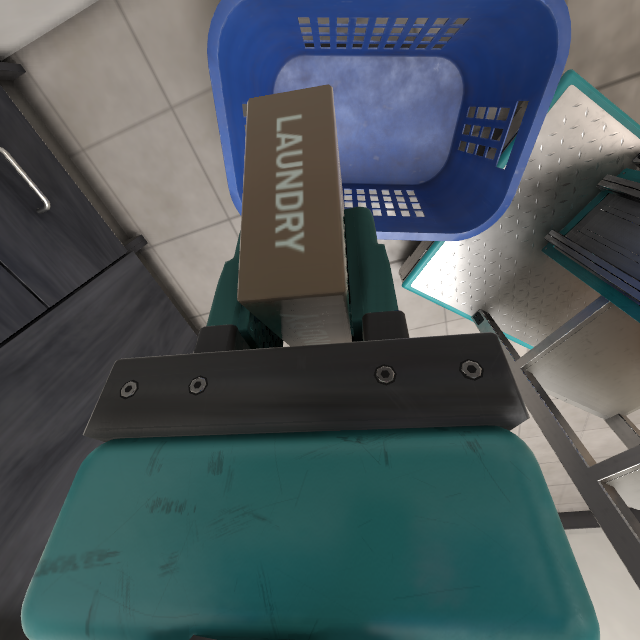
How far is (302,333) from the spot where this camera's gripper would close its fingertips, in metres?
0.040

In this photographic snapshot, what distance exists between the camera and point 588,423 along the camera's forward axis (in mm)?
1436

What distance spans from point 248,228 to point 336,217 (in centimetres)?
2.5

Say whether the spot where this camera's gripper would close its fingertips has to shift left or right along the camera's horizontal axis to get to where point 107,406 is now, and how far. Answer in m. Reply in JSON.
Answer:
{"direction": "left", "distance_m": 0.047}

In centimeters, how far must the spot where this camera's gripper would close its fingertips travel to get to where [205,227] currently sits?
91.9

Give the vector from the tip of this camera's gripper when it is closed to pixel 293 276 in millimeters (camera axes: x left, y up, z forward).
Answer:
(4, -19, -51)

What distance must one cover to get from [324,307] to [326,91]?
7.2cm

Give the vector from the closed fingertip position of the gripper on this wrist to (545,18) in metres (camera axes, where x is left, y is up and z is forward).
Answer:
(-0.347, 0.429, 0.316)

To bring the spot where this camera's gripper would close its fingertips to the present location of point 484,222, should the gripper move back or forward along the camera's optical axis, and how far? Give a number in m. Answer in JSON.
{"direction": "forward", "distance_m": 0.490}

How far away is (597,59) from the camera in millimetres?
655

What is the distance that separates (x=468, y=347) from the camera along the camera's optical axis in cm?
6.4

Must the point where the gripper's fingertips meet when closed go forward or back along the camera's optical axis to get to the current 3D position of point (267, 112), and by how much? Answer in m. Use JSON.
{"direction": "back", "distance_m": 0.032}

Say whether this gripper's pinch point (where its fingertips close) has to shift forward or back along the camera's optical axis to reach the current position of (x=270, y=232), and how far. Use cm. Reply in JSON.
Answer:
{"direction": "back", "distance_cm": 4.6}

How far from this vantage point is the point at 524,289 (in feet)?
2.798

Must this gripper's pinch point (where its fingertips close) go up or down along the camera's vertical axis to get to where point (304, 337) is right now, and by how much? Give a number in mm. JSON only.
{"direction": "down", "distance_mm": 38}

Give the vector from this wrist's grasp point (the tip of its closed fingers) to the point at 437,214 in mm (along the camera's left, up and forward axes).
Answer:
(-285, 222, 570)

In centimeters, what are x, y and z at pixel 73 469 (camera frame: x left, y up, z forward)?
(50.4, -30.6, 59.7)

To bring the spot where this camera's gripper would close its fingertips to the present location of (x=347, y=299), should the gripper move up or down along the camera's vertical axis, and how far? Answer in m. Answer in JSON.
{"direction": "down", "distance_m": 0.025}

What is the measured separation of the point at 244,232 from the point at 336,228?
0.026 m

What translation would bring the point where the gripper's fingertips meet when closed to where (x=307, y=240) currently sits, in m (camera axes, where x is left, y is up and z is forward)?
(0.000, -0.009, -0.049)
